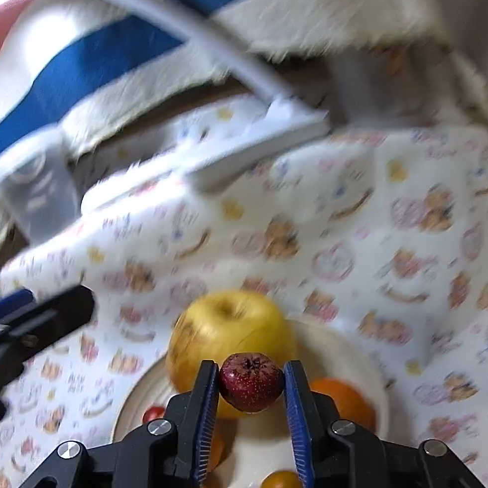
Give me the depth of the bowl at (x=376, y=388). Reply in plain English. Don't guess: give "not visible" if it isn't shown.
The scene depth at the bowl at (x=376, y=388) is 17.3 cm.

i wonder if the small dark-red fruit at (x=251, y=381) is wider than 5.7 cm
Write 1 for yes and 0 for no. Don't guess: give "not visible" if it isn't shown.
0

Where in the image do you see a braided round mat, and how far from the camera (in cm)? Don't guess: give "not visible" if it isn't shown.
not visible

